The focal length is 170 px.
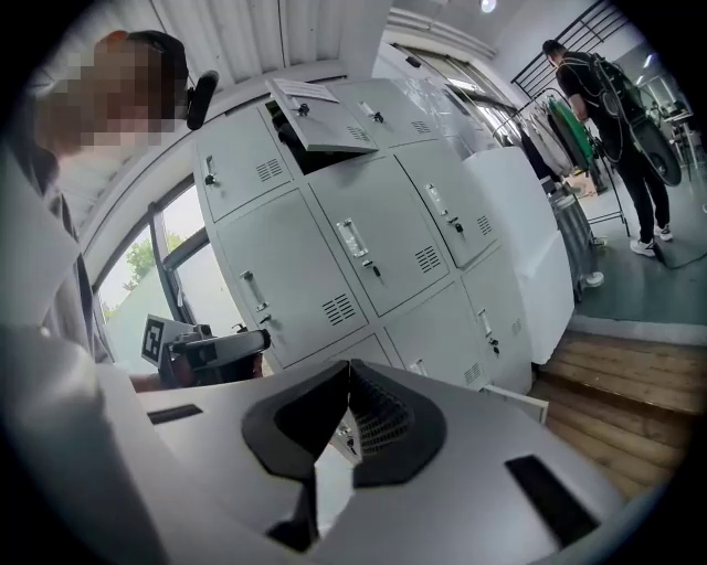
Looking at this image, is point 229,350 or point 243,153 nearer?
point 229,350

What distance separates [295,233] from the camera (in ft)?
1.351

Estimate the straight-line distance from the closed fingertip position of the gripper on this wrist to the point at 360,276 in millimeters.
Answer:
332

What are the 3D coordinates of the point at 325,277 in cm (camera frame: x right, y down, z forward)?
(-7.3, -0.1, 41.9)

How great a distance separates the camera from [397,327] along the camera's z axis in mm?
443

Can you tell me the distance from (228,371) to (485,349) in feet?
2.403

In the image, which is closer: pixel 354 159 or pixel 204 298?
pixel 354 159

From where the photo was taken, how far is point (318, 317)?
413mm

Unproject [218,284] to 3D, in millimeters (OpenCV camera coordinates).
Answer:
(-986, 44, 1012)

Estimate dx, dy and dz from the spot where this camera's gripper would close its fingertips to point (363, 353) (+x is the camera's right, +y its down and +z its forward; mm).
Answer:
(34, 152, 321)

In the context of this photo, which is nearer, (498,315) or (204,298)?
(498,315)

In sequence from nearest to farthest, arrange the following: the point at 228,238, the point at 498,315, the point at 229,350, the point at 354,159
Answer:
the point at 229,350, the point at 228,238, the point at 354,159, the point at 498,315

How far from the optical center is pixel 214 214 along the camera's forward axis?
37.8 cm

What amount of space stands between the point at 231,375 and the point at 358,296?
322 mm

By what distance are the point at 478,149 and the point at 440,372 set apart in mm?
1001

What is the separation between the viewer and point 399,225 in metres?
0.454

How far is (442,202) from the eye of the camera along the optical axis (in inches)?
18.77

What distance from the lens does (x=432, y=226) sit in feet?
1.548

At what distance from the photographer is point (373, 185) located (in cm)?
44.8

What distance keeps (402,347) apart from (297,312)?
304 mm

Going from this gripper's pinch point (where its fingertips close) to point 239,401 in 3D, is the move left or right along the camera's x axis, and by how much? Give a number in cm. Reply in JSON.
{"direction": "left", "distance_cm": 3.5}

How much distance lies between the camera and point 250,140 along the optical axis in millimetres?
398

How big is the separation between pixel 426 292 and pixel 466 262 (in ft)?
0.586

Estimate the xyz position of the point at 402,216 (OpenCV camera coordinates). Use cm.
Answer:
(14.1, -17.8, 45.7)

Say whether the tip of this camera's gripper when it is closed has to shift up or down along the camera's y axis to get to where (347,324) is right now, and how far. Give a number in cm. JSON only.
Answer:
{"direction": "down", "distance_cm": 6.9}

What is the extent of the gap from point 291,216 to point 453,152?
2.160 ft

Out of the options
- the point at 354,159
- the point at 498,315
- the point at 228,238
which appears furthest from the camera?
the point at 498,315
